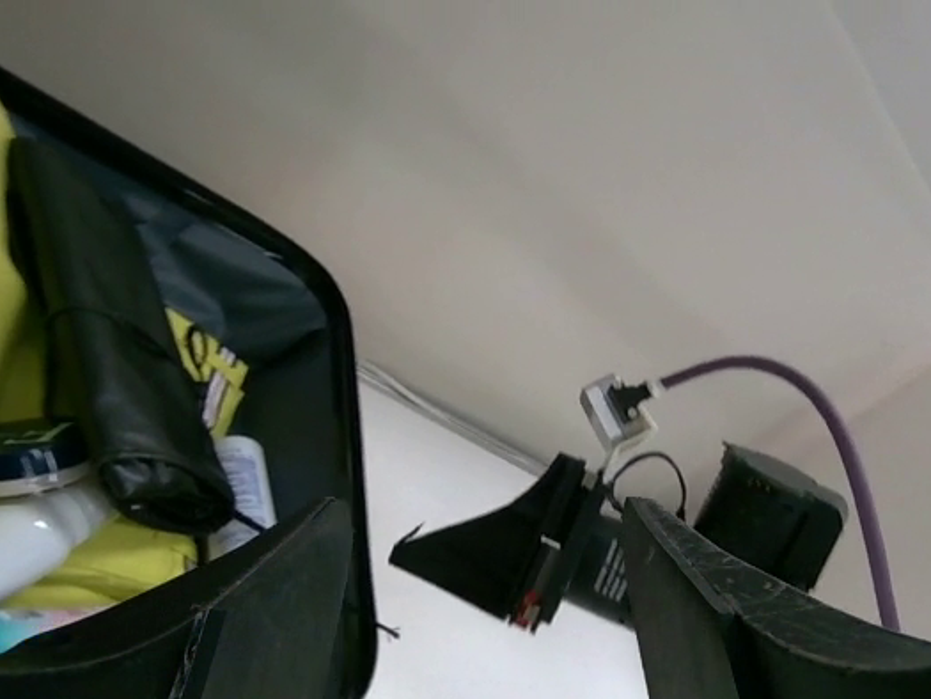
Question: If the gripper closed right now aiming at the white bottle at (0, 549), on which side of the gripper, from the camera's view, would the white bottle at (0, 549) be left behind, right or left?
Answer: left

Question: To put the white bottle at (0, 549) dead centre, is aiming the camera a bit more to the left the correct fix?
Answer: yes

